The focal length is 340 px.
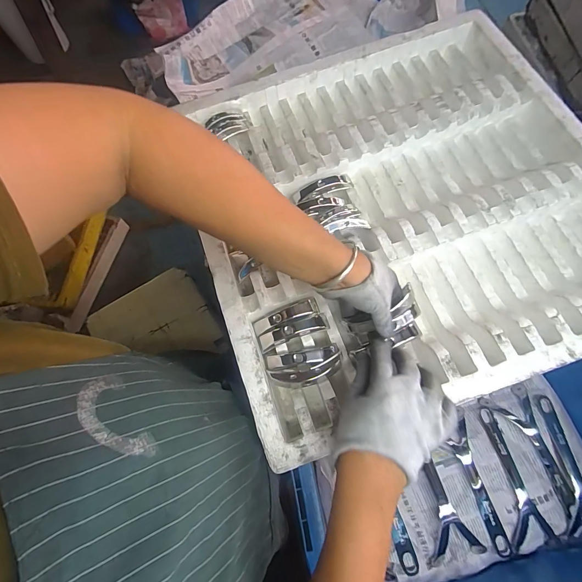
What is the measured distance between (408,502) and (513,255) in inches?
16.35

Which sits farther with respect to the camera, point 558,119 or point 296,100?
point 296,100

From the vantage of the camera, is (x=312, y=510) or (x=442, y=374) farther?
(x=312, y=510)

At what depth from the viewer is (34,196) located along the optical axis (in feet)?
0.654

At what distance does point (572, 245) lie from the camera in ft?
1.441

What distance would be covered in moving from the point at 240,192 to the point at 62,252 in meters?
1.349

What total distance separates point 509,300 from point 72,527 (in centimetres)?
47.7

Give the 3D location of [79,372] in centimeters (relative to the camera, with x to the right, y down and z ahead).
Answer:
(-13.7, 5.3, 21.7)

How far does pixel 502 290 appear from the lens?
1.427 feet

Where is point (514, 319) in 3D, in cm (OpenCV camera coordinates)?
(26.1, 3.4, 39.2)

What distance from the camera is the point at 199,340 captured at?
792mm

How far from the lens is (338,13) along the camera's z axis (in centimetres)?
71.6

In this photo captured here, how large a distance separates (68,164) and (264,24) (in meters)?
0.702

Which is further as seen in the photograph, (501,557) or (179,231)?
(179,231)

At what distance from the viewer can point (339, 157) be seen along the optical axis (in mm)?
481

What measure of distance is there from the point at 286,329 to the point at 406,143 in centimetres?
32.6

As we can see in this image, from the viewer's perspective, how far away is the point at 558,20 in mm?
1191

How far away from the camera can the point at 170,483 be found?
0.694 feet

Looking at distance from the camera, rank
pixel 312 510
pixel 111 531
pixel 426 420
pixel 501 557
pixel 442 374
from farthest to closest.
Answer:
pixel 501 557
pixel 312 510
pixel 442 374
pixel 426 420
pixel 111 531

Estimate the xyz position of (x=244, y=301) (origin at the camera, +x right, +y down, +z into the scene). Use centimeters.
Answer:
(-5.9, 1.3, 43.0)

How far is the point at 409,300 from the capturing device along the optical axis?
1.348ft

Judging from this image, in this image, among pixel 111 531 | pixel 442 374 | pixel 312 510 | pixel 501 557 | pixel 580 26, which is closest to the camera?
pixel 111 531

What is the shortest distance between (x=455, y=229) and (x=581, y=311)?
0.165 meters
